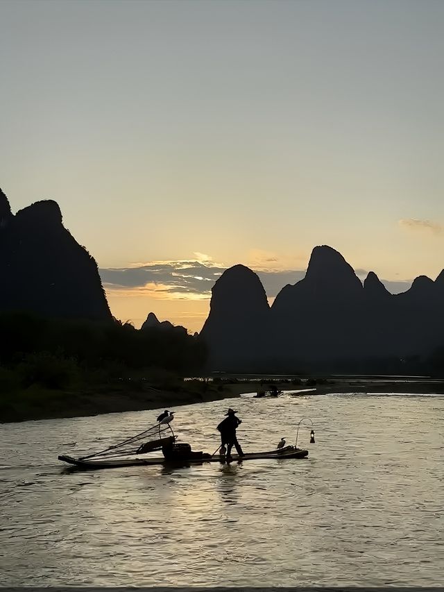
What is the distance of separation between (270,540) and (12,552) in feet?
16.9

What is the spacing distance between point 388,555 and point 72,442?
22.5 m

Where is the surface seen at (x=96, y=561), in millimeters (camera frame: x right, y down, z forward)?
(-2287, 4813, 12703)

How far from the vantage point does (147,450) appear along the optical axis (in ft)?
88.7

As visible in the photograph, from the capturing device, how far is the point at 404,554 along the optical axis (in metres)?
13.5

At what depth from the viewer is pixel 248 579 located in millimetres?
11539

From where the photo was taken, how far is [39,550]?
1360 cm

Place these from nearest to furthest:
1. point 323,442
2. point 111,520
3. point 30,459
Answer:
point 111,520
point 30,459
point 323,442

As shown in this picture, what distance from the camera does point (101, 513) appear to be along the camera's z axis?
1727 cm

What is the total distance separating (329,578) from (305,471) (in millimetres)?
13778

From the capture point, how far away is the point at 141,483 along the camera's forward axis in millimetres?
22312

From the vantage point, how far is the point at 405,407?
2785 inches

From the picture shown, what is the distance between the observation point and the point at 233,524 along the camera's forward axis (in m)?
16.2

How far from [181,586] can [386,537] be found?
576 cm

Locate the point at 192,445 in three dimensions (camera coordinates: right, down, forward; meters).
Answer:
(-1.45, 7.34, 34.44)

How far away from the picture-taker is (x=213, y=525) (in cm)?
1602

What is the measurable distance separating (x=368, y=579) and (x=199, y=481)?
11.8m

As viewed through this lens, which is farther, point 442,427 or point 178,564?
point 442,427

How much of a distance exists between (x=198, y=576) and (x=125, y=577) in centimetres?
121

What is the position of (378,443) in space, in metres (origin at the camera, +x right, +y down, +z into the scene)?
(8.04, 7.60, 35.97)

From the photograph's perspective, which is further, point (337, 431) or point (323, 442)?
point (337, 431)

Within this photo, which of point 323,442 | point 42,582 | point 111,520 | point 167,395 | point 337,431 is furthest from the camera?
point 167,395
